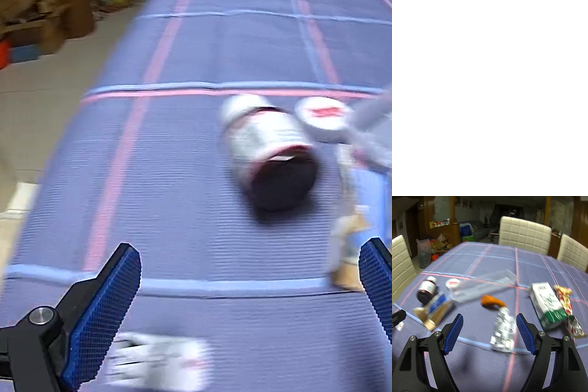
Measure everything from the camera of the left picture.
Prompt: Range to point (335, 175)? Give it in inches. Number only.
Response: 8.0

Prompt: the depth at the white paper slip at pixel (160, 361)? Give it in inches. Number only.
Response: 5.7

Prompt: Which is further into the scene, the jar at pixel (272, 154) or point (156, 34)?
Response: point (156, 34)

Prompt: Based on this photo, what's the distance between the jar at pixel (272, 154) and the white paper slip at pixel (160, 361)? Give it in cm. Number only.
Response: 11.2

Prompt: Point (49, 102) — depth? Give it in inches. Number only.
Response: 63.6

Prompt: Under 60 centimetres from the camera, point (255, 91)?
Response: yes

